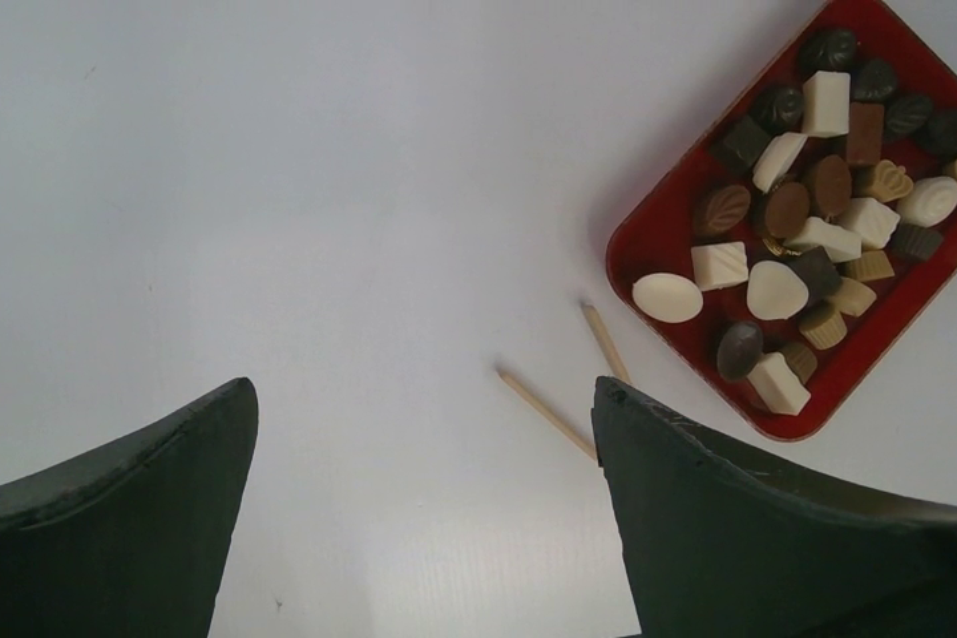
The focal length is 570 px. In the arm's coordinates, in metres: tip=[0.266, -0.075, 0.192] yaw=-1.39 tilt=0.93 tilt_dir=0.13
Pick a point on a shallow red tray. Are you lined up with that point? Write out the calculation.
Shallow red tray: at (651, 239)
Going straight down, the gripper lands at: (405, 366)
Offset right in the image ~ 0.147 m
Offset up in the image ~ 0.075 m
Image right, in the arm's axes = (cos(yaw), sin(yaw)) = (cos(-1.39), sin(-1.39)) = (0.180, -0.984)
Image up, in the arm's axes = (-sin(yaw), cos(yaw)) = (0.984, 0.180)
Move = offset right * image right + offset up * image up = 0.147 * (0.180, -0.984) + 0.075 * (0.984, 0.180) = (0.100, -0.131) m
Goal = tip + move = (0.266, -0.075) + (0.100, -0.131) = (0.366, -0.206) m
Distance to move = sqrt(0.100**2 + (-0.131)**2) = 0.165 m
Lined up (within 0.02 m)? 0.165 >= 0.02, so no
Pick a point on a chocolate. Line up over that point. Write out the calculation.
Chocolate: at (722, 209)
Going straight down, the gripper lands at: (405, 366)
Offset right in the image ~ 0.184 m
Offset up in the image ~ 0.090 m
Image right, in the arm's axes = (cos(yaw), sin(yaw)) = (cos(-1.39), sin(-1.39)) = (0.180, -0.984)
Image up, in the arm's axes = (-sin(yaw), cos(yaw)) = (0.984, 0.180)
Move = offset right * image right + offset up * image up = 0.184 * (0.180, -0.984) + 0.090 * (0.984, 0.180) = (0.122, -0.165) m
Goal = tip + move = (0.266, -0.075) + (0.122, -0.165) = (0.388, -0.240) m
Distance to move = sqrt(0.122**2 + (-0.165)**2) = 0.205 m
Lined up already (within 0.02 m)? 0.205 >= 0.02, so no
